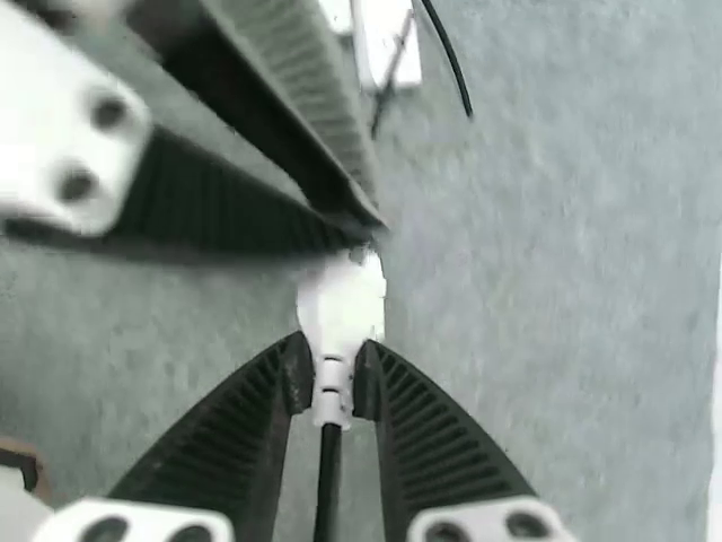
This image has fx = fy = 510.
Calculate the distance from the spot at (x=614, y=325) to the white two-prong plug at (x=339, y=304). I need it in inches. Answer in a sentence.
The straight-line distance between the spot at (x=614, y=325) and the white two-prong plug at (x=339, y=304) is 13.0 inches.
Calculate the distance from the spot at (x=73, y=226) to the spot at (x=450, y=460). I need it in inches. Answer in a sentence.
The straight-line distance between the spot at (x=73, y=226) and the spot at (x=450, y=460) is 2.8 inches.
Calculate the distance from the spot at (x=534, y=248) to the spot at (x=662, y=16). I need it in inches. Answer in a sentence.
The straight-line distance between the spot at (x=534, y=248) and the spot at (x=662, y=16) is 8.2 inches.
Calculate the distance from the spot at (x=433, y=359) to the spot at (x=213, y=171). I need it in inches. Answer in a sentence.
The straight-line distance between the spot at (x=433, y=359) and the spot at (x=213, y=171) is 10.3 inches.
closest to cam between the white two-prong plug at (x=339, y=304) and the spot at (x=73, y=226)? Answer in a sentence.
Between the white two-prong plug at (x=339, y=304) and the spot at (x=73, y=226), the one more in the foreground is the spot at (x=73, y=226).
